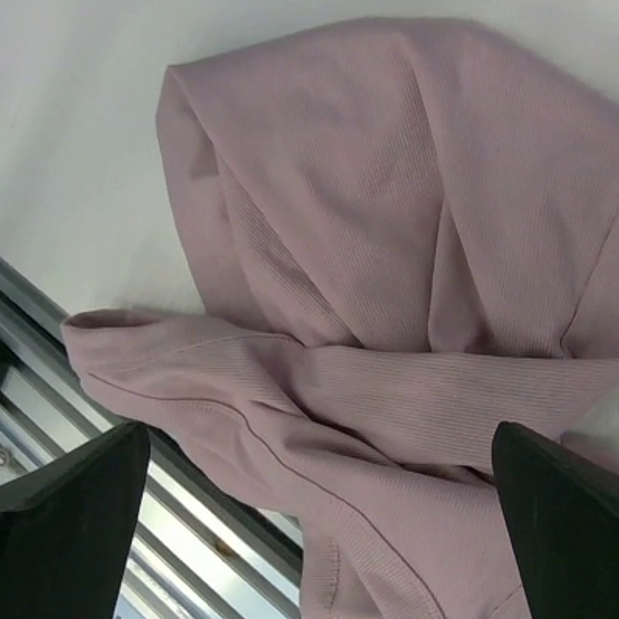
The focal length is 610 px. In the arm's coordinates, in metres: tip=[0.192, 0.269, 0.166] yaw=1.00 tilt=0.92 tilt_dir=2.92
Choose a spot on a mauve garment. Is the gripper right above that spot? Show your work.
Mauve garment: at (428, 227)
Where the gripper would land: (431, 399)
Offset right in the image ≈ -0.008 m
Offset up in the image ≈ 0.075 m
Image right, in the arm's axes = (cos(yaw), sin(yaw)) = (cos(1.00), sin(1.00)) = (0.540, 0.841)
Image up, in the arm's axes = (-sin(yaw), cos(yaw)) = (-0.841, 0.540)
Move = offset right × image right + offset up × image up = -0.008 × (0.540, 0.841) + 0.075 × (-0.841, 0.540) = (-0.067, 0.034) m
Goal = tip + move = (0.192, 0.269) + (-0.067, 0.034) = (0.125, 0.303) m
Distance to move = √((-0.067)² + 0.034²) = 0.075 m
Lined up (within 0.02 m)? 0.075 ≥ 0.02, so no
